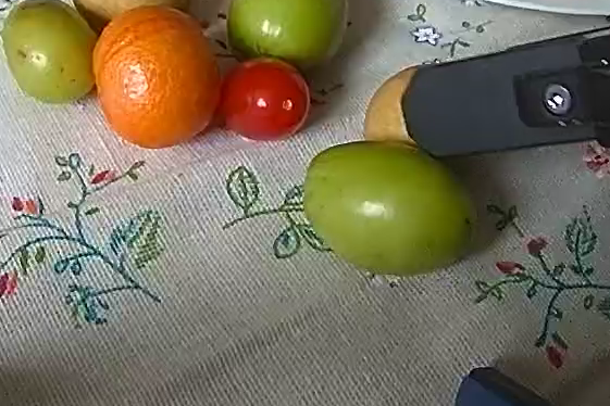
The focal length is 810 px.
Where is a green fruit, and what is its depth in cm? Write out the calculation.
Pixel: (388, 205)
Opposite edges: (305, 207), (471, 207)
Span in pixels = 471 − 305 = 166 px
Physical span ≈ 3.4 cm
Distance = focal length × physical span / span in pixels = 810 × 3.4 / 166 = 16.6 cm
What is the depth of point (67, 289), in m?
0.168
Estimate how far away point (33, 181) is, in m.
0.186
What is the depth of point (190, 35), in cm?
17.7
